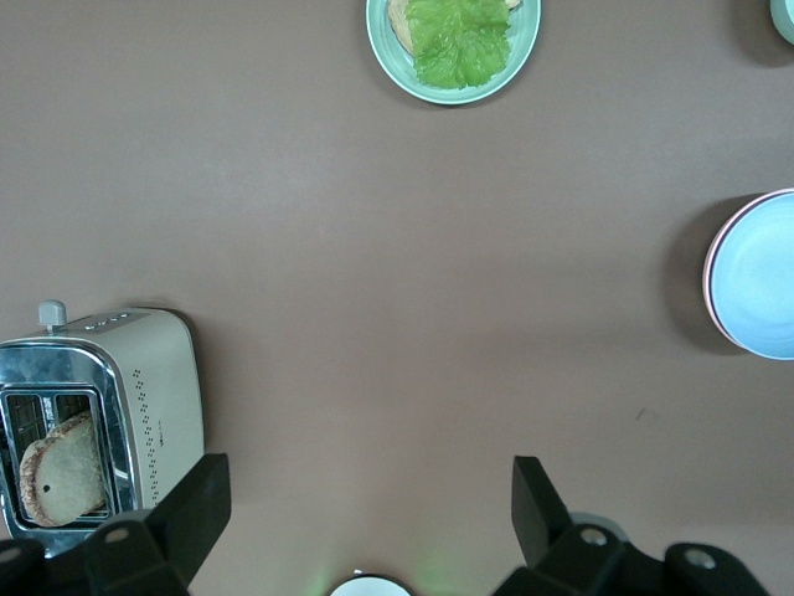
**How far the fingers are from the toaster?
1: 42 cm
2: 66 cm**
1

